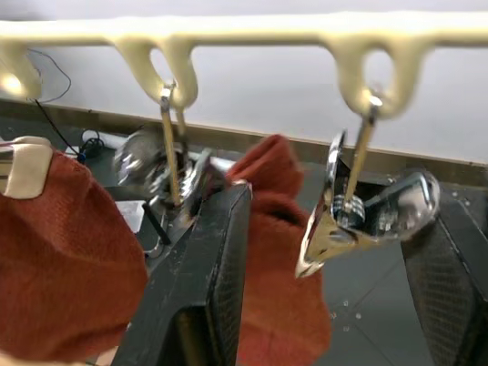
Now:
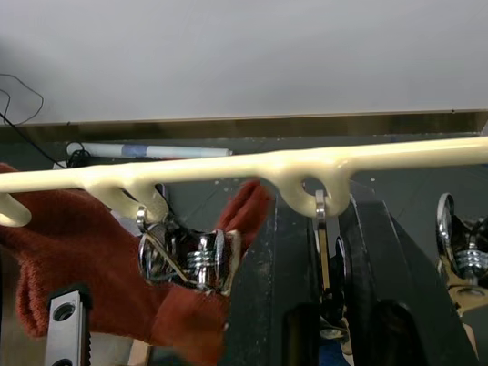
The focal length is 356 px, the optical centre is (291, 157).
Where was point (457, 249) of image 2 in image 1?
on the gripper
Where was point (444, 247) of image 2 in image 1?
on the gripper
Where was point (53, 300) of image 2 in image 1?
moved
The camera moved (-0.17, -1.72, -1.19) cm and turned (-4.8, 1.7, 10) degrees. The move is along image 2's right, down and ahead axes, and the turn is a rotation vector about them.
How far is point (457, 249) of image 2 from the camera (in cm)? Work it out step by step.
Same point in image 1: it moves with the camera, so can't triangulate
Depth ≈ 9.2 cm
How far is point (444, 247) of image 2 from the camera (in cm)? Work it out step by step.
Same point in image 1: it moves with the camera, so can't triangulate
Depth ≈ 9.2 cm
